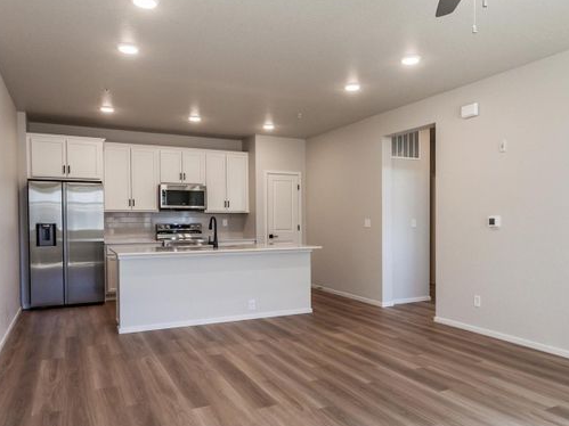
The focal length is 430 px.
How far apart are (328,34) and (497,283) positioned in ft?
9.51

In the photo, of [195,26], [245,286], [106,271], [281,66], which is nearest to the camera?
[195,26]

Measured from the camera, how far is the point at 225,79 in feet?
15.3

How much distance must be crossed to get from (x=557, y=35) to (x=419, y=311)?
345 centimetres

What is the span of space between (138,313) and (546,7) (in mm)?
4542

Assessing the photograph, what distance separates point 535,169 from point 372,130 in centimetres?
261

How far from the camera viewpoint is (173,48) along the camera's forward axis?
3.88m

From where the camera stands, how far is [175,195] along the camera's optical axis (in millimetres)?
7118

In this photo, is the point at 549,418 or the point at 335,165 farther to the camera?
the point at 335,165

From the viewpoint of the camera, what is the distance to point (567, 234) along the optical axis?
12.0 ft

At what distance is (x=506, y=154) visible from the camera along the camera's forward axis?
168 inches

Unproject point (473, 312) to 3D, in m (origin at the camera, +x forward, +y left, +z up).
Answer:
(4.55, -2.08, -1.10)

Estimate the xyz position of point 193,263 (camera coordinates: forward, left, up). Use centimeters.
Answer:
(498, 105, -61)

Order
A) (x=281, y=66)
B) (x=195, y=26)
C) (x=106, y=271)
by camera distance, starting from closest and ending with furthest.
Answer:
1. (x=195, y=26)
2. (x=281, y=66)
3. (x=106, y=271)

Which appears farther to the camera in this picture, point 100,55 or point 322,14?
point 100,55

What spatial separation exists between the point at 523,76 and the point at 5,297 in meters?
5.60

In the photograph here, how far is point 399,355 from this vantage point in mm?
3690

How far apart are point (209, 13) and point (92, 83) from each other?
2228 mm

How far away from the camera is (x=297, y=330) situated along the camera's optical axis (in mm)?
4636

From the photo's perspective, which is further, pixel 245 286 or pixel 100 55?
pixel 245 286

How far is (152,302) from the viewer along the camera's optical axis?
188 inches

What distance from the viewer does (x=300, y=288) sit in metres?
5.60

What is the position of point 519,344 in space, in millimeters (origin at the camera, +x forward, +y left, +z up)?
(3989, -2283, -1282)
